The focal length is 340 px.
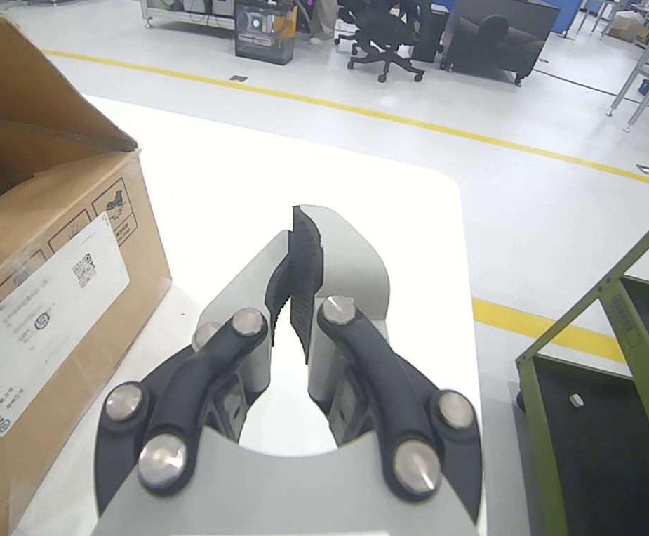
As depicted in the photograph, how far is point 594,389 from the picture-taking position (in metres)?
0.972

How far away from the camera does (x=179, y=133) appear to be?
57.4 centimetres

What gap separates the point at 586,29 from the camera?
572.9 centimetres

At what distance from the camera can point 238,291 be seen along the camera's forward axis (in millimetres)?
100

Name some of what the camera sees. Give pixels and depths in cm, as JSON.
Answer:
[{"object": "box", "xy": [2, 311], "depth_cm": 16.8}]

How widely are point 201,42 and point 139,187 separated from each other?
11.768 feet

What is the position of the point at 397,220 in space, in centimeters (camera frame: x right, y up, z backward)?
(10.1, 6.4, -49.4)

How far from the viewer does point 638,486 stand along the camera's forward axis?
80.1 centimetres

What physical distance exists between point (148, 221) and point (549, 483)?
3.251 feet

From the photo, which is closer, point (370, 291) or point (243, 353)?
point (243, 353)

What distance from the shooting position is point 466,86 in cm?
304.0

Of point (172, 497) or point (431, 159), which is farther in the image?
point (431, 159)

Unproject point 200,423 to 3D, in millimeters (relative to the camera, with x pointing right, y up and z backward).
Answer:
(-25, -31, -66)

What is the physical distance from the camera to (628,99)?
3.483 metres

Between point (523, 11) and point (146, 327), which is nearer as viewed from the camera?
point (146, 327)

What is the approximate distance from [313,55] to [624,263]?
10.589 feet

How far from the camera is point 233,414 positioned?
0.084m

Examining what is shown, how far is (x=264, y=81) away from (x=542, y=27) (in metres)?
2.645
